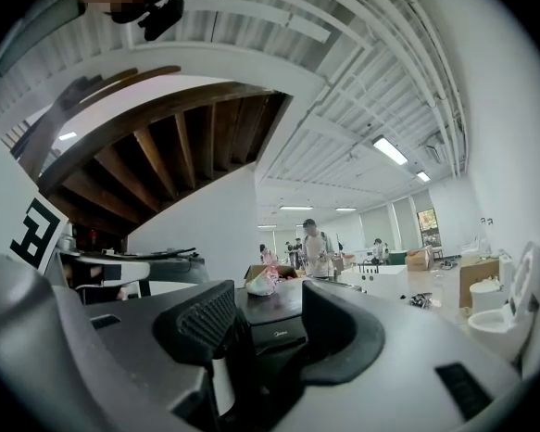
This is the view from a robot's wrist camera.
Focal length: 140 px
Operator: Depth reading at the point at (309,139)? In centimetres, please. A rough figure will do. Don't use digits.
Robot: one hundred ninety-eight centimetres
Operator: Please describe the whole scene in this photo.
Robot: A wide-angle view looks past a gripper with dark ribbed fingers into a bright, white-walled room with exposed pipes and ceiling lights. The underside of a wooden staircase is at the upper left, and a white toilet with its lid up is at the right. Several people, some boxes and other clutter are in the background.
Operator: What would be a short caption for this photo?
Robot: Robot gripper's view of a busy white workspace
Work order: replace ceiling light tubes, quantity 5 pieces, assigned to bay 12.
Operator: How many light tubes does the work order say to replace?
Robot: The work order says to replace 5 light tubes.
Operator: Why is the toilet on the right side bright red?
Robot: The toilet isn't red; it's white.
